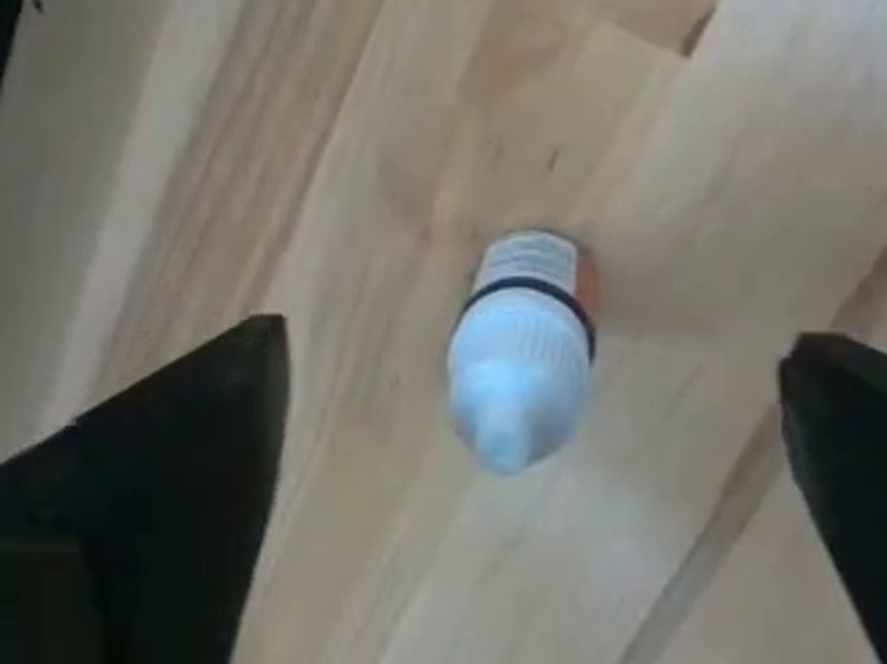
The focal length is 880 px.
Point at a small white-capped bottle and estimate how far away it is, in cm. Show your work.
Position in the image: (522, 342)
Opposite edges: (448, 350), (595, 350)
Size in the image = 595 - 448 = 147 px
Actual size ≈ 1.8 cm
Distance = focal length · actual size / size in the image = 880 · 1.8 / 147 = 10.8 cm
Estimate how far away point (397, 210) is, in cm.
13.2
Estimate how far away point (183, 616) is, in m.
0.07
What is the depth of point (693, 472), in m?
0.14
